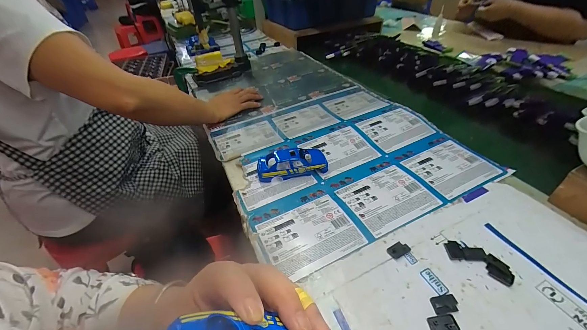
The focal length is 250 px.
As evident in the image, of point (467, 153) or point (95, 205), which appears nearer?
point (467, 153)

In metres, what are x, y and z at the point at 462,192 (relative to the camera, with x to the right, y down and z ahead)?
(0.276, 0.046, 0.416)

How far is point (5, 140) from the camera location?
1.577 feet

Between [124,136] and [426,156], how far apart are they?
696mm

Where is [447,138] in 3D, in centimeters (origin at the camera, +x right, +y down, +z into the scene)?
(31.9, -5.5, 52.7)

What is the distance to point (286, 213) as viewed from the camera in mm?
414

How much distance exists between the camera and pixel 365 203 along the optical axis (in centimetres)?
41.2

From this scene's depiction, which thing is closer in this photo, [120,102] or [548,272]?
[548,272]

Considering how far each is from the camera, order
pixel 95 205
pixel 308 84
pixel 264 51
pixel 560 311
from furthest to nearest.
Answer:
1. pixel 264 51
2. pixel 308 84
3. pixel 95 205
4. pixel 560 311

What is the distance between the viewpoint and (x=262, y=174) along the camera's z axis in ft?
1.493

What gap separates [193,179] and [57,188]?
342mm

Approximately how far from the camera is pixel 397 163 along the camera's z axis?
0.480 m

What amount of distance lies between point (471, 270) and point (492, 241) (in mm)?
61

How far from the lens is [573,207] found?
14.29 inches

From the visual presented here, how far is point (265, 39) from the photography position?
1.203m

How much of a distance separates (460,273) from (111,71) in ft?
1.817

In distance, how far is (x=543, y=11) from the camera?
2.931ft

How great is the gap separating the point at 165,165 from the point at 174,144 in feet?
0.384

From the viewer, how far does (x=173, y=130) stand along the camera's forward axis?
0.922m

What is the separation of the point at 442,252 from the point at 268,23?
1187 millimetres

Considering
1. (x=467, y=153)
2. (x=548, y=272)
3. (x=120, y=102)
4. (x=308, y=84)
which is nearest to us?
(x=548, y=272)

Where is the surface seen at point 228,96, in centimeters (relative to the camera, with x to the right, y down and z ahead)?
(-17.3, -18.2, 68.0)

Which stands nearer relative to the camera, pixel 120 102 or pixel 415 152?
pixel 120 102
